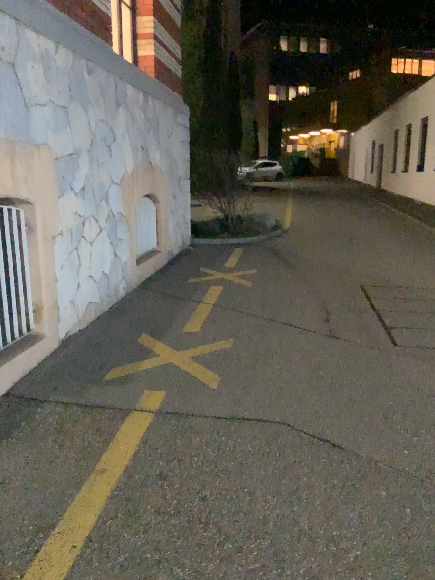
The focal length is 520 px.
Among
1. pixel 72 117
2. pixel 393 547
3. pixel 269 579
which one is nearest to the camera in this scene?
pixel 269 579

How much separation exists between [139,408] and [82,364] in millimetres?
838

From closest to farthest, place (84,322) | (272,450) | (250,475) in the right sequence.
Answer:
1. (250,475)
2. (272,450)
3. (84,322)

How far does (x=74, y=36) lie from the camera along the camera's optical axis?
433 centimetres

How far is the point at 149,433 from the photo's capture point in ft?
9.51

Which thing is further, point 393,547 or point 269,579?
point 393,547

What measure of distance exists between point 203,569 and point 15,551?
0.73m

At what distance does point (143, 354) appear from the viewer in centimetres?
402

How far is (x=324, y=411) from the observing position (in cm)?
317

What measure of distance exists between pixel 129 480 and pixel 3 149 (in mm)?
2138

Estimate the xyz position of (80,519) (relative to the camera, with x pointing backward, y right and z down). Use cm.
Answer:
(-219, -58, 97)

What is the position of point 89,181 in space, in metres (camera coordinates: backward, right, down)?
(-4.60, -1.12, -0.95)

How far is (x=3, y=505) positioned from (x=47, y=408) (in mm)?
905

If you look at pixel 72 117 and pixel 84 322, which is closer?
pixel 72 117

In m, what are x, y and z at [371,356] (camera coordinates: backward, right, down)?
(-4.04, 1.18, 0.52)

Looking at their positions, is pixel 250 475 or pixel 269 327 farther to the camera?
pixel 269 327

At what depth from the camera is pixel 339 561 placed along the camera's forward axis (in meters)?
2.00

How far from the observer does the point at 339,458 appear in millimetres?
2699

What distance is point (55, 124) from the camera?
155 inches

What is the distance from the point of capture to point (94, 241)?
15.7 ft

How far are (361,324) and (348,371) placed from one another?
1144mm

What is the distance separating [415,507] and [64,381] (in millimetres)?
2275

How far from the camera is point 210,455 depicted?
2702mm
